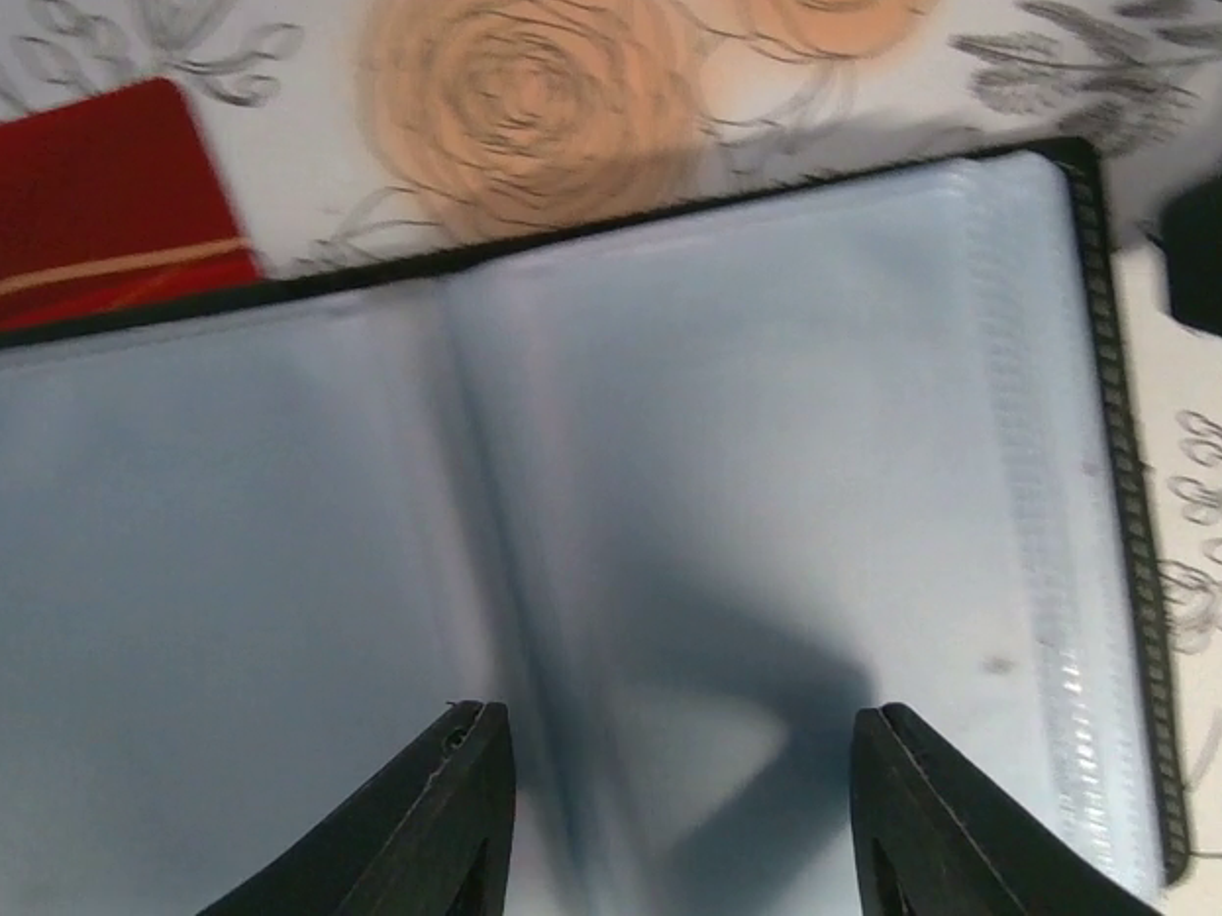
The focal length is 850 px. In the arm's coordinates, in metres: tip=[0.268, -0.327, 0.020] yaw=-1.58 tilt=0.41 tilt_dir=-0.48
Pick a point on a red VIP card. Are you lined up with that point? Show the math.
Red VIP card: pixel (51, 218)
Where the gripper would land: (686, 749)
Gap right in the picture ~ -0.068 m
Gap up in the picture ~ 0.059 m
Picture right, in the arm's axes = (cos(yaw), sin(yaw)) = (cos(-1.58), sin(-1.58)) = (-0.009, -1.000)
Picture up, in the arm's axes = (-sin(yaw), cos(yaw)) = (1.000, -0.009)
Move = gap right * picture right + gap up * picture up = -0.068 * (-0.009, -1.000) + 0.059 * (1.000, -0.009) = (0.060, 0.067) m
Goal = tip + move = (0.268, -0.327) + (0.060, 0.067) = (0.328, -0.260) m
Distance to move = sqrt(0.060**2 + 0.067**2) = 0.090 m
Lined up (within 0.02 m)? 0.090 >= 0.02, so no
